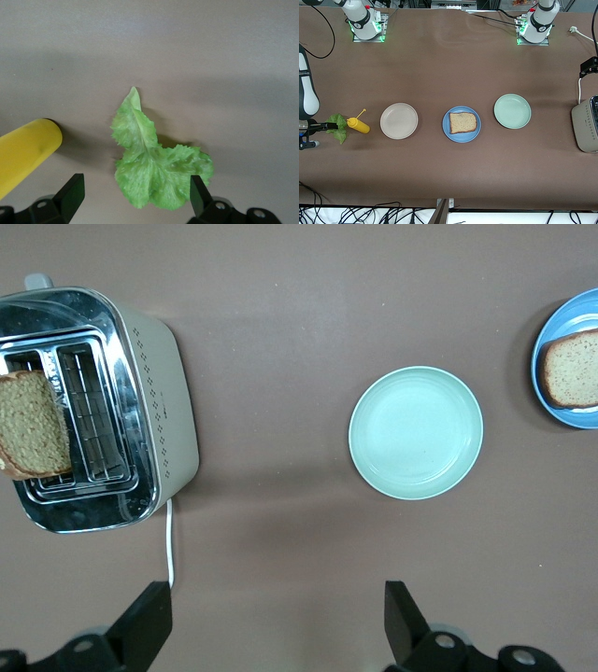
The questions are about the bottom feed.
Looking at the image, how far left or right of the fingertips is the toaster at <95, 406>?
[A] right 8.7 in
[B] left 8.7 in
B

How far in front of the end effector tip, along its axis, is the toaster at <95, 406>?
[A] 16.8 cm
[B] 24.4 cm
B

